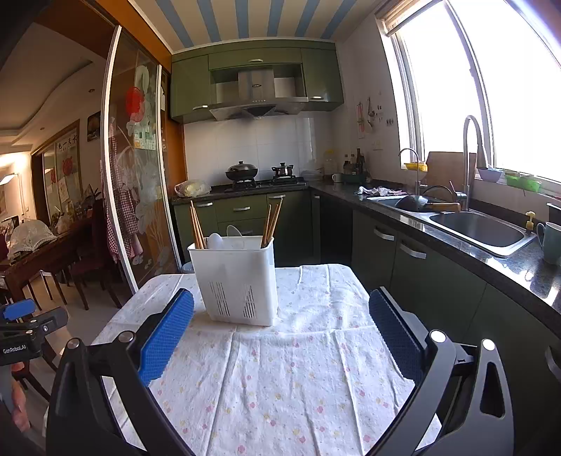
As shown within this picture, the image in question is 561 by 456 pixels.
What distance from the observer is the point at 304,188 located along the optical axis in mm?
1927

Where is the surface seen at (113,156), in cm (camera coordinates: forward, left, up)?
(95.5, 98.4, 44.7)

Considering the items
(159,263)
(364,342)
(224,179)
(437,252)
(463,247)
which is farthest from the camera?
(224,179)

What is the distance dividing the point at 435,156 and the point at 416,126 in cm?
43.0

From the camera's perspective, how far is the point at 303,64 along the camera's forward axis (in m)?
1.720

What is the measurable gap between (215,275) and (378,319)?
30.9 cm

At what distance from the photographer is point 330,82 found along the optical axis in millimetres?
1806

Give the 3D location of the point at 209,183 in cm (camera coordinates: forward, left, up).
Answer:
(236.4, 79.2, 55.0)

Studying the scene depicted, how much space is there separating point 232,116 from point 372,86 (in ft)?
4.780

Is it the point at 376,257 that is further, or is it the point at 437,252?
the point at 376,257

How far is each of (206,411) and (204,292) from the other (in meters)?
0.219

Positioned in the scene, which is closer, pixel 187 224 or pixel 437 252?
pixel 437 252

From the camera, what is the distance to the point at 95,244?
1334 mm

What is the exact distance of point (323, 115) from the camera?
227.8cm

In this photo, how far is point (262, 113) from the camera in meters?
1.998

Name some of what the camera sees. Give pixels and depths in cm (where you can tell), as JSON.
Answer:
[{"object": "tablecloth", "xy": [298, 368], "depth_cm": 27.6}, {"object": "sink", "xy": [480, 232]}]

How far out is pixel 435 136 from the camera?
1099 millimetres

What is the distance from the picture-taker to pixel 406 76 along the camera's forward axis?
3.697ft
